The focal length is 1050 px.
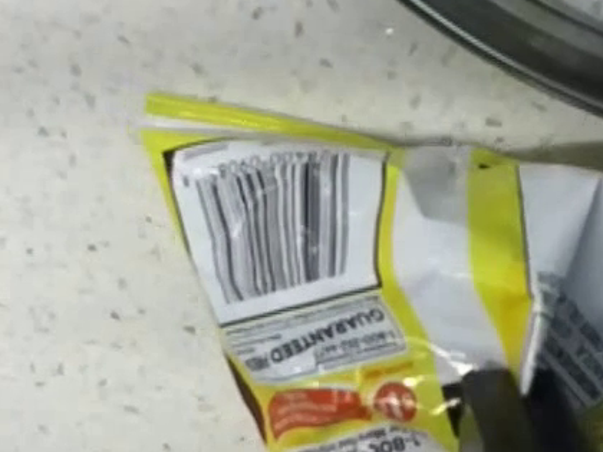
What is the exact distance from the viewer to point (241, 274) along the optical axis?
0.641 ft

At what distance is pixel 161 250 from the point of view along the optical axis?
23.3cm

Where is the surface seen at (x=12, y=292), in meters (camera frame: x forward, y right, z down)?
(0.246, -0.067, 0.016)

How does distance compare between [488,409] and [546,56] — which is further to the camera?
[546,56]

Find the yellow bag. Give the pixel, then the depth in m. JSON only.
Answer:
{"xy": [442, 281], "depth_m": 0.178}

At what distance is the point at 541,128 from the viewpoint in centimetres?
20.4

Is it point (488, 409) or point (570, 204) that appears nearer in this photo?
point (488, 409)

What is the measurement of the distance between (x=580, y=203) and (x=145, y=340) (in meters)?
0.114

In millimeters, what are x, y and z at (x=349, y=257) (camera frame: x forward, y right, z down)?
(186, 9, 6)

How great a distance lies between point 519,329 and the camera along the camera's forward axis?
0.172 metres

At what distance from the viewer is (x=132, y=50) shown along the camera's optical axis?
0.206 metres

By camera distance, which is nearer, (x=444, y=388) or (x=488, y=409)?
(x=488, y=409)

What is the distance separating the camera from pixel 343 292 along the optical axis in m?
0.187

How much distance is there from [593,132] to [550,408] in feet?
0.221

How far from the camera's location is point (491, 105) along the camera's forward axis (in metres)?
0.203

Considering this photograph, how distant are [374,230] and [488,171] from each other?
0.076 feet

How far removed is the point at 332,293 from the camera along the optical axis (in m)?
0.188

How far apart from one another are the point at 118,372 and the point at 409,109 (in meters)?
0.102
